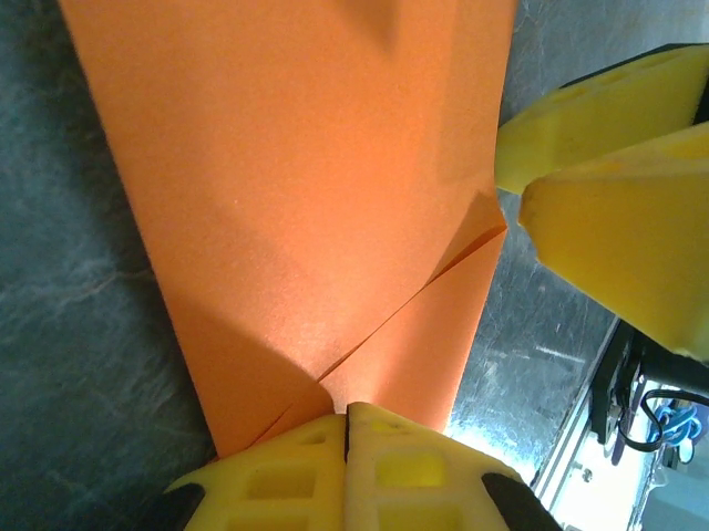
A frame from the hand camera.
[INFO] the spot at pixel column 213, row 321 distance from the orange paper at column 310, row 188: 1 inch
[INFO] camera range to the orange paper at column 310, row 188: 3 inches
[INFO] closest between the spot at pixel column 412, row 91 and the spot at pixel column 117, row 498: the spot at pixel column 117, row 498
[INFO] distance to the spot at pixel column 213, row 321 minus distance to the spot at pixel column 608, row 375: -10 inches
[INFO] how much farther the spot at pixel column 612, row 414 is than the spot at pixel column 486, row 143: 8 inches
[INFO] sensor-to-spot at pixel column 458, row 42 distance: 4 inches
